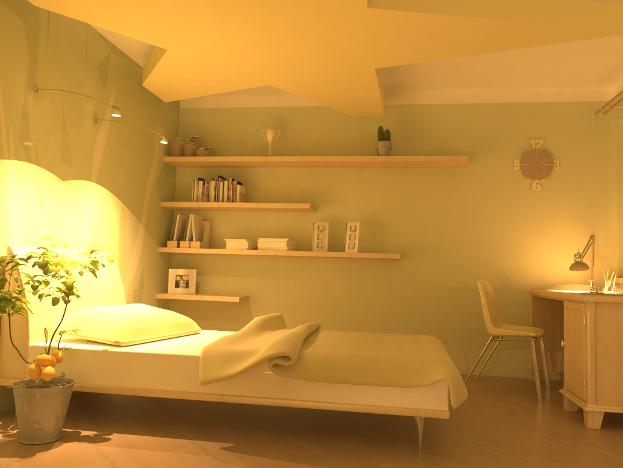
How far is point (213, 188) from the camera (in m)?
4.780
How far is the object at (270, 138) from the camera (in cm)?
477.3
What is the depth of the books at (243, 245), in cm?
473.3
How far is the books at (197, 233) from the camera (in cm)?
480.0
